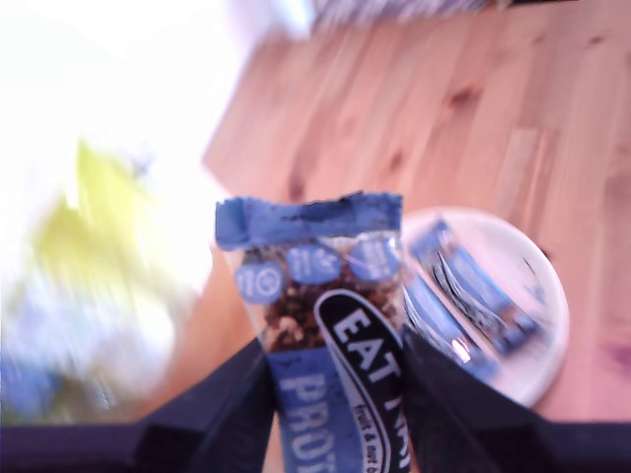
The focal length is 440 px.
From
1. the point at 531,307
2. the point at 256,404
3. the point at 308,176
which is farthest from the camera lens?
the point at 308,176

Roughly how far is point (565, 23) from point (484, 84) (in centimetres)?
10.0

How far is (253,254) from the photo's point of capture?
107mm

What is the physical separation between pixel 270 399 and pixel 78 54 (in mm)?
608

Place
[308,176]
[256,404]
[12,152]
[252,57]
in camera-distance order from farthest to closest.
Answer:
[252,57] → [308,176] → [12,152] → [256,404]

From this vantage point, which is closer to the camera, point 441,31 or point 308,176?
point 441,31

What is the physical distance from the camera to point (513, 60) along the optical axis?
520mm

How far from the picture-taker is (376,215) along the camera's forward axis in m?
0.105

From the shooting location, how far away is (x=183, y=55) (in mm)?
693

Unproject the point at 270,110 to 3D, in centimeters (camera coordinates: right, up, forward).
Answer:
(-8.8, 22.3, 75.8)

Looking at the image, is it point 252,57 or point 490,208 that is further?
point 252,57

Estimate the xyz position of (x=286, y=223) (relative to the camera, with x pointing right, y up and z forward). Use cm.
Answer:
(-0.9, 0.5, 10.7)

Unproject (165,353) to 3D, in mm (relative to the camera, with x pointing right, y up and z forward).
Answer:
(-178, -126, 507)

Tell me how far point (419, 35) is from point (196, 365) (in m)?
0.551

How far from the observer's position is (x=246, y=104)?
768mm

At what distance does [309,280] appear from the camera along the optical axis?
10.8 cm

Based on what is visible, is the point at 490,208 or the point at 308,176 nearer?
the point at 490,208

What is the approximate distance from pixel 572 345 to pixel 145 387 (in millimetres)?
415

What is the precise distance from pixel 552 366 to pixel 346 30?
655 millimetres

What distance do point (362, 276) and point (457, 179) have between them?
0.432 m

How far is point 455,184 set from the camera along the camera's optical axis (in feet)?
1.665

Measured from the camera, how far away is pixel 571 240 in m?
0.393

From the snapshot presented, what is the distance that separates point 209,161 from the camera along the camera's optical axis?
0.728 m
